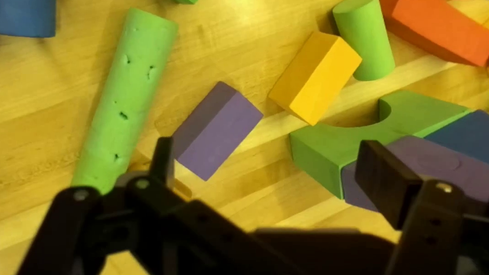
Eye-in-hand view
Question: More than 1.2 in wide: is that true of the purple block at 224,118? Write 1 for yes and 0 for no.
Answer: 1

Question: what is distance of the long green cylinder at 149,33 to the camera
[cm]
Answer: 22.8

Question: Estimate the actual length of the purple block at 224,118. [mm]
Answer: 73

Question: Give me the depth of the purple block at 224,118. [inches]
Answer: 10.5

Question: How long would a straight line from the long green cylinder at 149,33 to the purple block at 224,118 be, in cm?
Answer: 8.8

